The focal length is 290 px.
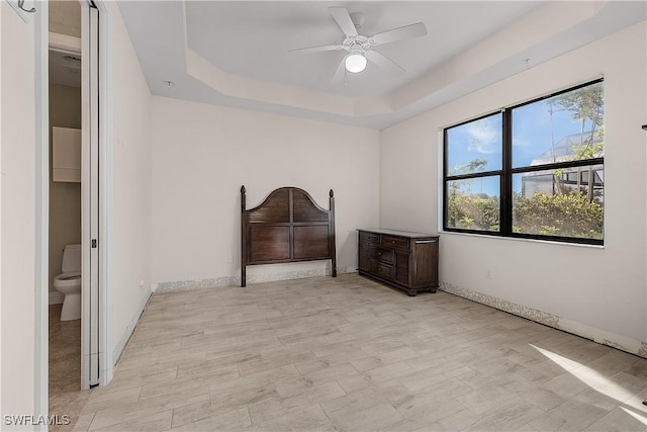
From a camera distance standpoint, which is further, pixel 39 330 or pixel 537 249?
pixel 537 249

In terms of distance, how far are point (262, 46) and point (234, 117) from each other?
143 centimetres

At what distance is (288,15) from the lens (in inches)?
108

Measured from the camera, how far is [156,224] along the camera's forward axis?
13.2 feet

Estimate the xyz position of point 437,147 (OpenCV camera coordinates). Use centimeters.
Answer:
(168, -101, 431)

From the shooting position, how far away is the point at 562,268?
2.87m

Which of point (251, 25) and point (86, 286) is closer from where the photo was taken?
point (86, 286)

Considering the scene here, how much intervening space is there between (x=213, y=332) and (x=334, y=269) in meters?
2.51

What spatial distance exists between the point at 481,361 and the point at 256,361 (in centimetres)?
174

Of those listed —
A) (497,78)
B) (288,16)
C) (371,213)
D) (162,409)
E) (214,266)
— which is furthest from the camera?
(371,213)

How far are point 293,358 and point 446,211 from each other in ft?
10.2

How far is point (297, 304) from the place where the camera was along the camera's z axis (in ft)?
11.9

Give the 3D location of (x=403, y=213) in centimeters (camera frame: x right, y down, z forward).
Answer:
(137, -3, 497)

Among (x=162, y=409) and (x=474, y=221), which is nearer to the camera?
(x=162, y=409)

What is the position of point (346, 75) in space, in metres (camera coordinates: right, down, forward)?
(0.30, -1.88, 3.91)

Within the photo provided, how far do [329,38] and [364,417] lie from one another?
11.0ft

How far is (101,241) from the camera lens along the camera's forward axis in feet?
6.23

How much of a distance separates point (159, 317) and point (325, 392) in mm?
2177

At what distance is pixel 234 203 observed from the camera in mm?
4477

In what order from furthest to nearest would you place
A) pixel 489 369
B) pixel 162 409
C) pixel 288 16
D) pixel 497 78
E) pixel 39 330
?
pixel 497 78 → pixel 288 16 → pixel 489 369 → pixel 162 409 → pixel 39 330

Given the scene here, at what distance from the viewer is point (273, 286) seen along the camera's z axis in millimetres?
4375

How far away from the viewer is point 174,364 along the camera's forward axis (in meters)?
2.20

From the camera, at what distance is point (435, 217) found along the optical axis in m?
4.32
